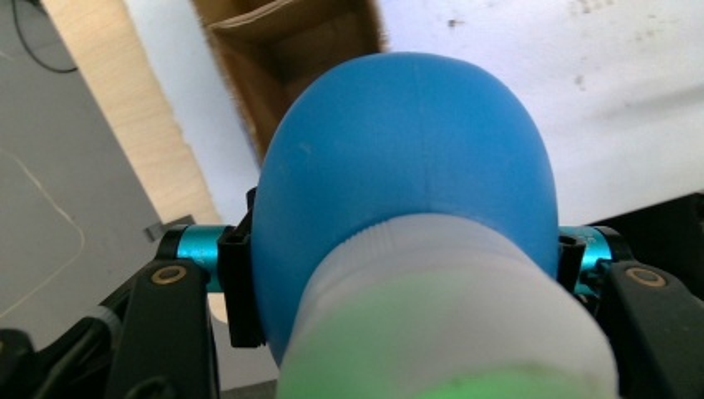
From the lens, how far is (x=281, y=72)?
370 mm

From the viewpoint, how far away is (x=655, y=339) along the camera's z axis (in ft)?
0.221

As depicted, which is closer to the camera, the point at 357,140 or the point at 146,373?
the point at 146,373

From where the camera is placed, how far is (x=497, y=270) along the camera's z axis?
0.063m

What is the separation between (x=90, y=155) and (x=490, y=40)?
4.018ft

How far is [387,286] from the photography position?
0.201 feet

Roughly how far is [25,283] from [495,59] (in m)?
1.639

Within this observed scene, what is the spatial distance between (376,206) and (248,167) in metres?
0.350

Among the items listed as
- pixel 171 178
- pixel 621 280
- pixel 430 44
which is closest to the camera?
pixel 621 280

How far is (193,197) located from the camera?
421 millimetres

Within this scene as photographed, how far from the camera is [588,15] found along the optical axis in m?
0.348

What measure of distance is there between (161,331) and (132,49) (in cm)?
40.5

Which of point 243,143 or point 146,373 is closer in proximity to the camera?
point 146,373

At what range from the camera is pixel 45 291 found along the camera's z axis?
4.182 ft

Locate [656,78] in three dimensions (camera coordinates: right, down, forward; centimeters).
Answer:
(30.9, -12.3, 36.3)

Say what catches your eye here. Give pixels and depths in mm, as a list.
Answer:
- bottle (407,157): 83 mm

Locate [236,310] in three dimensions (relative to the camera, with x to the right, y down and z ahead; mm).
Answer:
(-33, 31, 102)

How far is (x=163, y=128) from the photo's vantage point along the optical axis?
39.8 cm
